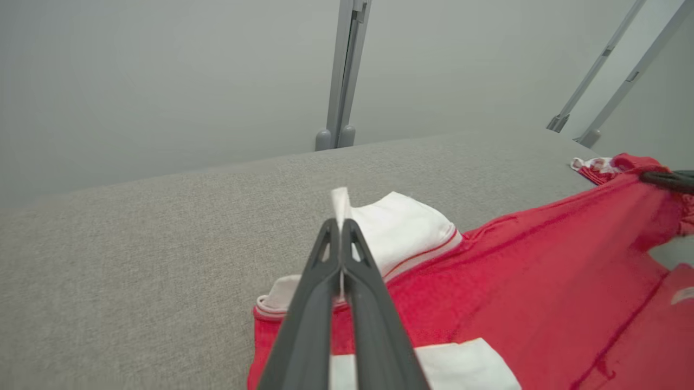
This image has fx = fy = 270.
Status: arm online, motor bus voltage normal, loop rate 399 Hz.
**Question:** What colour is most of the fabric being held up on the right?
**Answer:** Most of that fabric is red.

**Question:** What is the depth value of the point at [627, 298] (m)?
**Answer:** The point at [627, 298] sits about 0.230m away.

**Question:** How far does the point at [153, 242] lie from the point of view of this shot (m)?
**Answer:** I'd say 0.222m.

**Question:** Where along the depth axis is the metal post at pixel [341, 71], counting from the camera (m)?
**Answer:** Close to 0.581m.

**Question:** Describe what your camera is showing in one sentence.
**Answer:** My gripper is over a red and white piece of fabric on a grey textured surface, with part of the fabric lifted by something dark on the right and pale panels with metal posts behind.

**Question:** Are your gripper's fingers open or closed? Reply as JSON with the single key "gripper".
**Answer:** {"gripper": "closed"}

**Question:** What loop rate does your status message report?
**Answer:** 399 Hz

